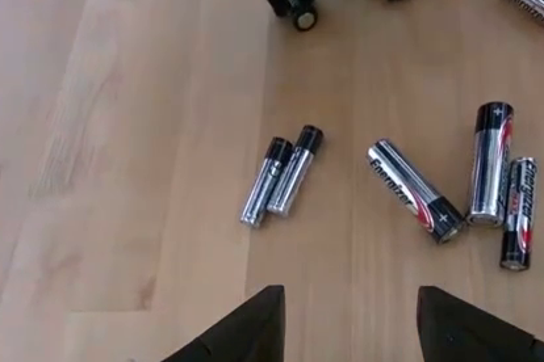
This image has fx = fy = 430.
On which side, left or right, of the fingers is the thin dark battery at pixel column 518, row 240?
The lateral correction needed for the thin dark battery at pixel column 518, row 240 is to the right.

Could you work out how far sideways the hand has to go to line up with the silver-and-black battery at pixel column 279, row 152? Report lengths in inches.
I need to move sideways to line up with the silver-and-black battery at pixel column 279, row 152, and the move is 1.2 in left.

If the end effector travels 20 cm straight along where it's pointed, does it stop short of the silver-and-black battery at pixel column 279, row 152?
No.

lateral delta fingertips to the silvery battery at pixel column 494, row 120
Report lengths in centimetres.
The horizontal offset in the image from the tool tip to the silvery battery at pixel column 494, row 120 is 5.8 cm right.

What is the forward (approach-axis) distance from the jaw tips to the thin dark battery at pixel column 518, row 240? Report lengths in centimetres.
The along-axis distance from the fingertips to the thin dark battery at pixel column 518, row 240 works out to 4.6 cm.

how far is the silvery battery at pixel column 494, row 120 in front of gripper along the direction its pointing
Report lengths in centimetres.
Projected onto the approach axis, the distance from the fingertips to the silvery battery at pixel column 494, row 120 comes to 7.5 cm.

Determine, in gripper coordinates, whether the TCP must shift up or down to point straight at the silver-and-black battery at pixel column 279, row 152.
To aim directly at the silver-and-black battery at pixel column 279, row 152, the end effector must shift, in its own frame, up.

